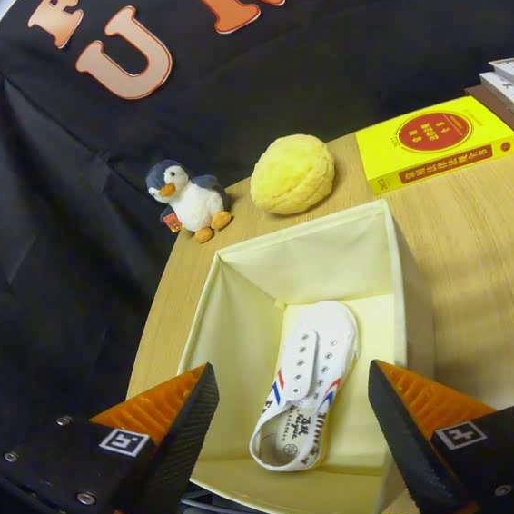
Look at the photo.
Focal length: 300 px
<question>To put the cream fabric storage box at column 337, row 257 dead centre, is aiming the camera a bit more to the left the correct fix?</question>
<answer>No</answer>
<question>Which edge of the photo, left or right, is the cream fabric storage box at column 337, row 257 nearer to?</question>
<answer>Right</answer>
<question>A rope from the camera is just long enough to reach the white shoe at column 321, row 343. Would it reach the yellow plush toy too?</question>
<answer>No</answer>
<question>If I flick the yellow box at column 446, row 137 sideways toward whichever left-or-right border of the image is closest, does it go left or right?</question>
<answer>Right</answer>
